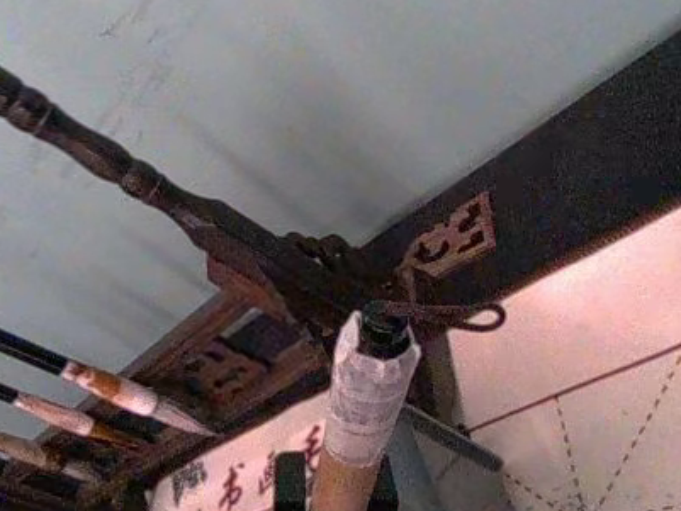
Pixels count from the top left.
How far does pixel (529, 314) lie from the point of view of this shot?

approx. 28.4cm

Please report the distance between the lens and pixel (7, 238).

approx. 41.0cm

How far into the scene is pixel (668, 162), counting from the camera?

approx. 27.3cm

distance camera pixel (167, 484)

approx. 43.7cm

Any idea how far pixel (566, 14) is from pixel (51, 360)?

approx. 27.0cm

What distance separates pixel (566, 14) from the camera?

approx. 30.3cm

